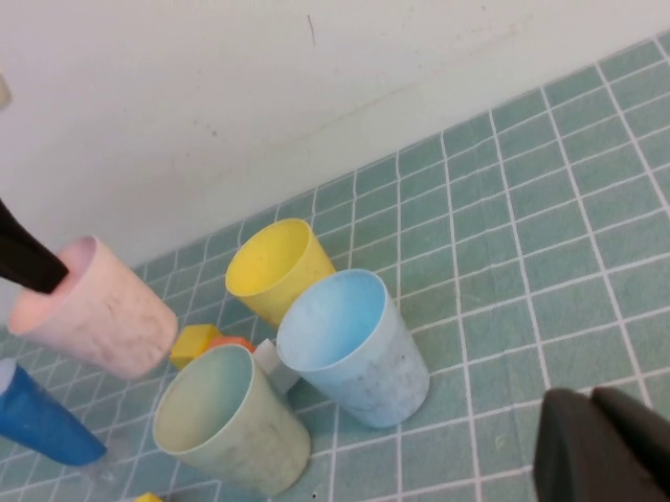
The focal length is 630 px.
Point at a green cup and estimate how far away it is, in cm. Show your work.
Position in the image: (262, 452)
Edge pixels: (186, 463), (277, 397)
Apparent size = √((277 - 186)² + (463 - 397)²) = 112 px
Actual size ≈ 6.6 cm
Distance = focal length · actual size / apparent size = 630 · 6.6 / 112 = 37.1 cm
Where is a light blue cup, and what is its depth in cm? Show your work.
Position in the image: (342, 337)
Edge pixels: (313, 285), (387, 426)
Apparent size = √((387 - 313)² + (426 - 285)²) = 159 px
Actual size ≈ 10.5 cm
Distance = focal length · actual size / apparent size = 630 · 10.5 / 159 = 41.6 cm
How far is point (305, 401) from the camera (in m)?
0.483
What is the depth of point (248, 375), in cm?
42.6
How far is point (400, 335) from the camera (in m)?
0.391
